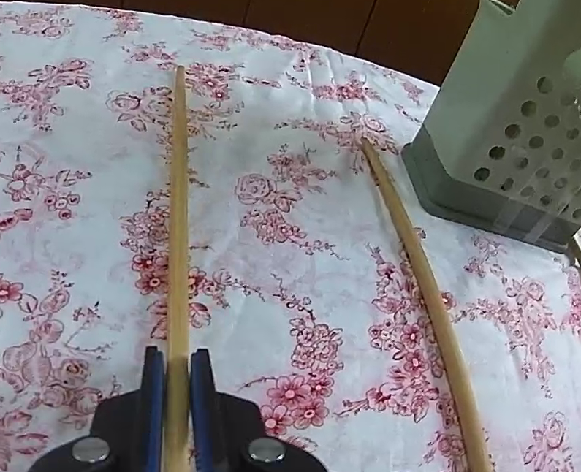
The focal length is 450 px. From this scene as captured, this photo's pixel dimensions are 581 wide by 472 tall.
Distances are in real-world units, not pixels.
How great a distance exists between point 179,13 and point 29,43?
3.846 ft

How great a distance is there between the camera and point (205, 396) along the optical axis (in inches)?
3.59

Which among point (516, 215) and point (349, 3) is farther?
point (349, 3)

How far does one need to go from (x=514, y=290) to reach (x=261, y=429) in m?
0.18

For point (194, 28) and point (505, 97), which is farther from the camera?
point (194, 28)

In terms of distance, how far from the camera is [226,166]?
19.6cm

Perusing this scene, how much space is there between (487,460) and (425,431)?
0.03 m

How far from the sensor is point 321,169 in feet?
0.72

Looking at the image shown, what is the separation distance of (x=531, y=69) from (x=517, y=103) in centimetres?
1.9

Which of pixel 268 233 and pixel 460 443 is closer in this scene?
pixel 460 443

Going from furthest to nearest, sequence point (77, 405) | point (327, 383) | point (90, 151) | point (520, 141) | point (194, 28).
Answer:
point (194, 28), point (520, 141), point (90, 151), point (327, 383), point (77, 405)

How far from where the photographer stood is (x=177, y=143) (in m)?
0.19

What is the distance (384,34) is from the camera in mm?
1361

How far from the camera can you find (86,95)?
0.657ft

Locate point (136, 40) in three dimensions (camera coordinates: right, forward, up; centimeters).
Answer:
(-9.1, 25.4, 12.6)

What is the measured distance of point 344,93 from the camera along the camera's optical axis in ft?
0.94

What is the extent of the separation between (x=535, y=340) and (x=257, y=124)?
178 millimetres

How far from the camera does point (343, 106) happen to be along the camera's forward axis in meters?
0.27

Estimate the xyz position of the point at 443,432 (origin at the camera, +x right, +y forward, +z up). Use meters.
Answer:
(0.059, 0.145, -0.068)

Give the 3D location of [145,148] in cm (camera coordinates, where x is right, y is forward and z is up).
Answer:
(-6.2, 18.7, 3.9)

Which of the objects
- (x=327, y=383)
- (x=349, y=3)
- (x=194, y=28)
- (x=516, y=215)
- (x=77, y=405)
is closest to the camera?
(x=77, y=405)

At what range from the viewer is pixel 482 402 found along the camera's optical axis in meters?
0.16

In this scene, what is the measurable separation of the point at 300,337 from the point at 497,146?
0.14 meters
